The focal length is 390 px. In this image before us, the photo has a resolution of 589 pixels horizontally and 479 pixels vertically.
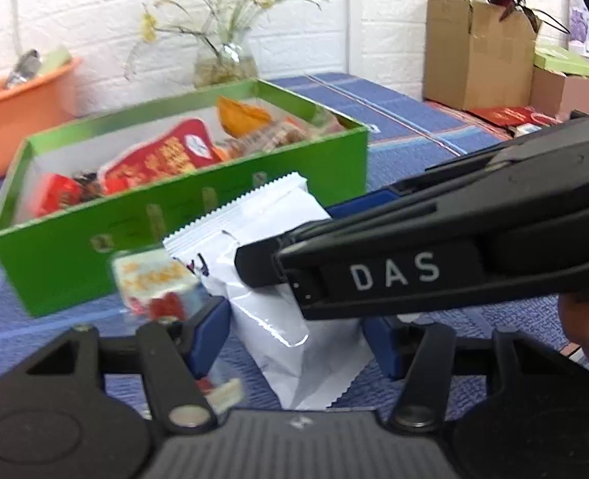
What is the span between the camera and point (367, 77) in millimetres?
806

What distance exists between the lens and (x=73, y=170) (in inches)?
14.46

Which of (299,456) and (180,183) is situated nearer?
(299,456)

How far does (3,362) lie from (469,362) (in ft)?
0.844

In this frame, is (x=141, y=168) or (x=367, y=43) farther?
(x=367, y=43)

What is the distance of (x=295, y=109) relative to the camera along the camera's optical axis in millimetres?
370

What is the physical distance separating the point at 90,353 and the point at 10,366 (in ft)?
0.579

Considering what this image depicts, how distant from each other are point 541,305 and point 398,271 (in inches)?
7.84

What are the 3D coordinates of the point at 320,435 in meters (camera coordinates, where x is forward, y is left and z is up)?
(0.058, -0.004, -0.032)

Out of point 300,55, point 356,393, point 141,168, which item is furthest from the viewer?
point 300,55

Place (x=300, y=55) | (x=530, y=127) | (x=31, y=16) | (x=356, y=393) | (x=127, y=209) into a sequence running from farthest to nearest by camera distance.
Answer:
(x=300, y=55) > (x=530, y=127) > (x=31, y=16) > (x=127, y=209) > (x=356, y=393)

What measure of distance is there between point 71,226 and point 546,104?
99.7cm

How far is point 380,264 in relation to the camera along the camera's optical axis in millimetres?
78

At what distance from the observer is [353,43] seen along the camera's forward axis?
0.741m

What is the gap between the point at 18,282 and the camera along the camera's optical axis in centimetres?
20.0

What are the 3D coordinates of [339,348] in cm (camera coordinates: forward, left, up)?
(15.0, -1.8, -4.4)

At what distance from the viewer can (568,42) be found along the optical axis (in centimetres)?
94.4

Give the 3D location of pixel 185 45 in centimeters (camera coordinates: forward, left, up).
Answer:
(63.6, 20.8, 35.9)

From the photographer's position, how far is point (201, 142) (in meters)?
0.311

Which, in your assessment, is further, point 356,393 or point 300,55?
point 300,55

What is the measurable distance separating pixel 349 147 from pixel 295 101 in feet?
0.382

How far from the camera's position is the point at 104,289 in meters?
0.237

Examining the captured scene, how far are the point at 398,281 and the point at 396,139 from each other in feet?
1.302
